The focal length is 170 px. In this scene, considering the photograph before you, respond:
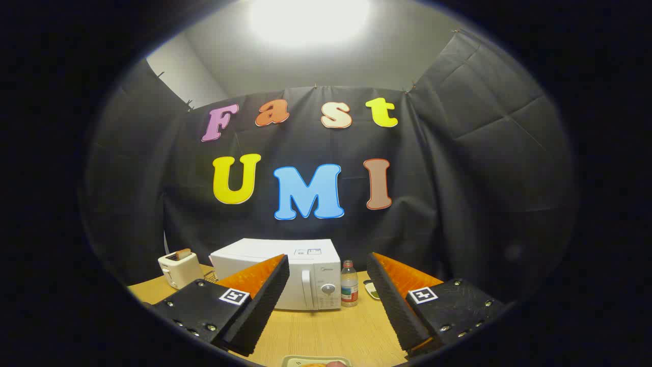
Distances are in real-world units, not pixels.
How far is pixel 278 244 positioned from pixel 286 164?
18.61 inches

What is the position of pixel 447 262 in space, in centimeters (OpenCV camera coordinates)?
(58.3, 41.5, 60.2)

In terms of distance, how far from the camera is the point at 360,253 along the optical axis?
78.4cm

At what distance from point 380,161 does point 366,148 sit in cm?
11.2

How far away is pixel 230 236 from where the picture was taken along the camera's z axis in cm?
75.0

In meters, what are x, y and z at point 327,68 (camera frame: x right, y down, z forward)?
(-0.044, -1.849, 1.641)

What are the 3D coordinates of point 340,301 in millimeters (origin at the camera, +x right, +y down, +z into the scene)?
(29, 387, 397)

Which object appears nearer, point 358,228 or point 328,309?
point 328,309

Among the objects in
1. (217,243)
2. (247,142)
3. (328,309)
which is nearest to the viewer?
(328,309)

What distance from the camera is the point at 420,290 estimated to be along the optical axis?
0.069 meters

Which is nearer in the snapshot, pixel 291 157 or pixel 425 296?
pixel 425 296

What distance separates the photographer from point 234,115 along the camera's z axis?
88.8 centimetres

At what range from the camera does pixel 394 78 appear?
65.09 inches

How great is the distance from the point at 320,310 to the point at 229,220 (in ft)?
2.200

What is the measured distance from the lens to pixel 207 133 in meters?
0.848

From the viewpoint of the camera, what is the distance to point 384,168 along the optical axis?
2.834ft

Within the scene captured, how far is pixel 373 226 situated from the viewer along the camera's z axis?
81.2 centimetres

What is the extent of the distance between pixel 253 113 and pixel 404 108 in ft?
3.258

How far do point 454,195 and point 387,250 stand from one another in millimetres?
466

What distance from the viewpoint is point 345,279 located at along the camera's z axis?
438mm

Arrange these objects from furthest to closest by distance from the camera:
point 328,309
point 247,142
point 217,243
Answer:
point 247,142
point 217,243
point 328,309

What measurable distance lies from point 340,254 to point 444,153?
0.802m

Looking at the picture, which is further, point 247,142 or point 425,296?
point 247,142
